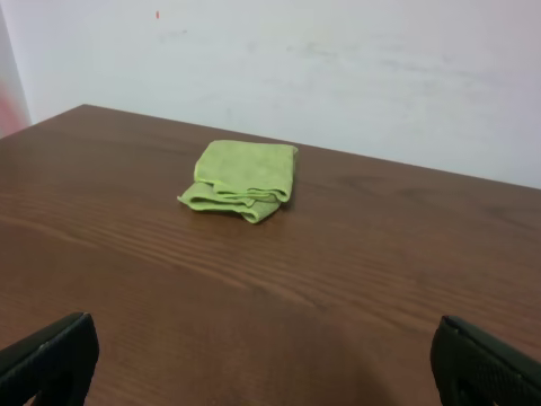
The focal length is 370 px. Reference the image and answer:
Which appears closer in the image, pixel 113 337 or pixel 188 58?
pixel 113 337

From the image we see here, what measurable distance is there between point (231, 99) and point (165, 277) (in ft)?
1.385

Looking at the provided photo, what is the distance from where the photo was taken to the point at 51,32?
717mm

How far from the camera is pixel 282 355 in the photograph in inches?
11.14

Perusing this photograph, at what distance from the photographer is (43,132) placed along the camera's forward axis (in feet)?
1.930

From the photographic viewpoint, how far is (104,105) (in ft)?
2.489

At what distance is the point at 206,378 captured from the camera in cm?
26.2

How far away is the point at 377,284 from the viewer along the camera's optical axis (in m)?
0.359

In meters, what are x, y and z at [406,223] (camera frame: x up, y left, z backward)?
(-0.026, -0.167, -0.453)

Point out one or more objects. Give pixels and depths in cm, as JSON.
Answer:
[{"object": "cloth", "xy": [239, 178], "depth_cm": 44.6}]

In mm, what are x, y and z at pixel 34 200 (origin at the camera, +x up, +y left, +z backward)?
(3, 280, -425)

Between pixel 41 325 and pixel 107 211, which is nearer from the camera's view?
pixel 41 325

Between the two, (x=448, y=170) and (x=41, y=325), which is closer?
(x=41, y=325)

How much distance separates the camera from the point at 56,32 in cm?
71.3

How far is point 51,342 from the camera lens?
7.5 cm

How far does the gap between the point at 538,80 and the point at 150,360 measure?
0.613 meters

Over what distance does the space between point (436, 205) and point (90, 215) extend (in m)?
0.437

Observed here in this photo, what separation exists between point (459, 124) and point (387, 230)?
0.266 m
